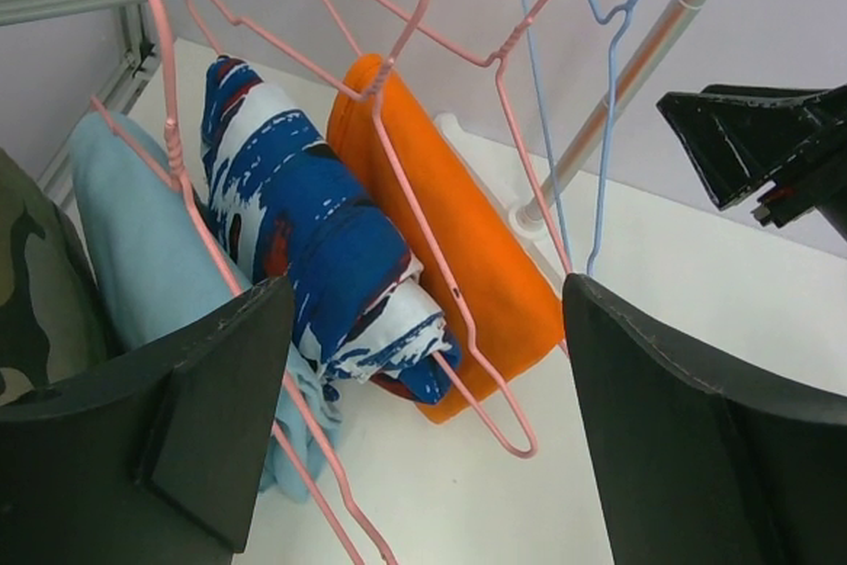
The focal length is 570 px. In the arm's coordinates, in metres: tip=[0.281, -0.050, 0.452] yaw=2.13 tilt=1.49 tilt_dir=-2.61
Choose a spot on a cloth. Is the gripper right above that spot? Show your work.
Cloth: at (513, 304)
Spot straight below the gripper: (278, 517)
Offset right in the image ≈ 0.121 m
Offset up in the image ≈ 0.107 m
Image right, in the arm's axes = (cos(yaw), sin(yaw)) = (cos(2.13), sin(2.13)) = (-0.531, 0.848)
Image up, in the arm's axes = (-sin(yaw), cos(yaw)) = (-0.848, -0.531)
Move = offset right × image right + offset up × image up = 0.121 × (-0.531, 0.848) + 0.107 × (-0.848, -0.531) = (-0.155, 0.046) m
New position = tip + move = (0.281, -0.050) + (-0.155, 0.046) = (0.126, -0.004) m
Distance to move = √((-0.155)² + 0.046²) = 0.162 m
Lined up (within 0.02 m)? 0.162 ≥ 0.02, so no
